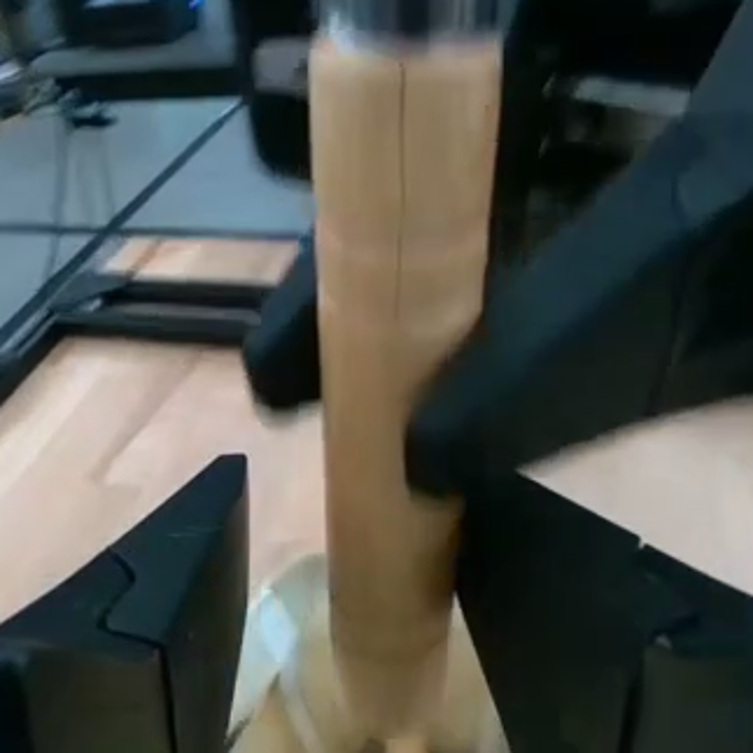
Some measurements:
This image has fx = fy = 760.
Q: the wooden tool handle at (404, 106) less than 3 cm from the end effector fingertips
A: Nope
